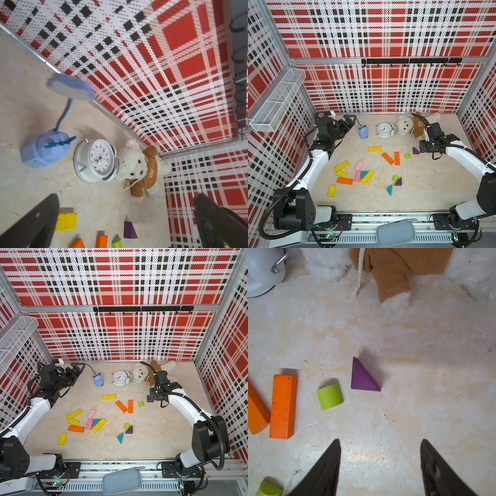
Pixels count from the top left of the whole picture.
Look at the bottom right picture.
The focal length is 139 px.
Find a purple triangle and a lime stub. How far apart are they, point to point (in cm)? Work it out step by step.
Purple triangle: pixel (362, 377), depth ≈ 19.4 cm
Lime stub: pixel (330, 396), depth ≈ 20.9 cm
Offset in the image plane ≈ 5.7 cm
Depth offset = 20.9 − 19.4 = 1.5 cm
Total distance = √(offset in the image plane² + depth offset²) = √(5.7² + 1.5²) = 5.9 cm
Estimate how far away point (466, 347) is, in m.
0.221
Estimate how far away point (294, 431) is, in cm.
22.4
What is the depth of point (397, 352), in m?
0.223
